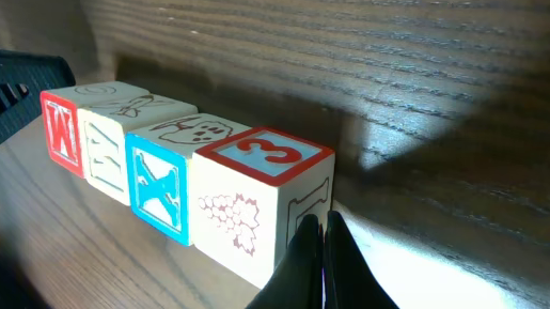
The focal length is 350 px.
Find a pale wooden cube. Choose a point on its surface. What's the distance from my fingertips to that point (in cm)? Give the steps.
Where the fingertips would meet: pixel (315, 242), depth ≈ 9.5 cm
Pale wooden cube: pixel (261, 173), depth ≈ 8.5 cm
Forward = object depth − fingertip depth = 8.5 − 9.5 = -1.0 cm
Right of the fingertips ≈ -1.3 cm
Down from the fingertips ≈ -2.1 cm
Total distance = √(forward² + right² + down²) = √((-1.0)² + (-1.3)² + (-2.1)²) = 2.7 cm
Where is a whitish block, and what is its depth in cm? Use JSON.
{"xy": [161, 144], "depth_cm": 10.0}
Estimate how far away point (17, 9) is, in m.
0.204
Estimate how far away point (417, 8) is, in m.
0.082
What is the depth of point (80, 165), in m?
0.129
